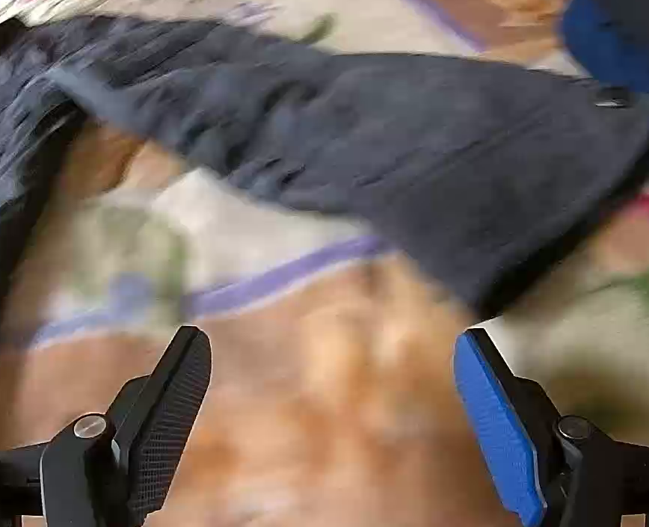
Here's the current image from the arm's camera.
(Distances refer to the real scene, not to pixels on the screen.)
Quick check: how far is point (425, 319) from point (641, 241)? 89 millimetres.
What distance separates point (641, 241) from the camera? 146 millimetres.
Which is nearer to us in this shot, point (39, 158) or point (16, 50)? Point (39, 158).
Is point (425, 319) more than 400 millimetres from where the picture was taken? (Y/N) N.
